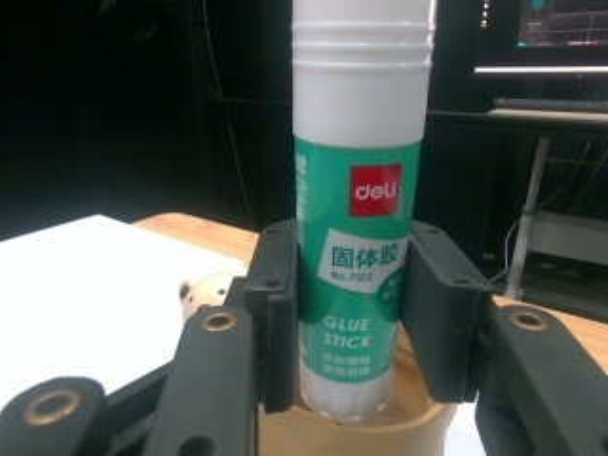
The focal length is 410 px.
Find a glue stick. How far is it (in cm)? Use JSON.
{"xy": [360, 38], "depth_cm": 6.8}
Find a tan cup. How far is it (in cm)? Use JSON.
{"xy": [299, 432], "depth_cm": 10.0}
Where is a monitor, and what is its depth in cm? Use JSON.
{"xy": [570, 38], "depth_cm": 121.8}
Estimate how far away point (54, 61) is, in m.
1.014
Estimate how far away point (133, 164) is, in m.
1.239
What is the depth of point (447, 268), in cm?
7.8
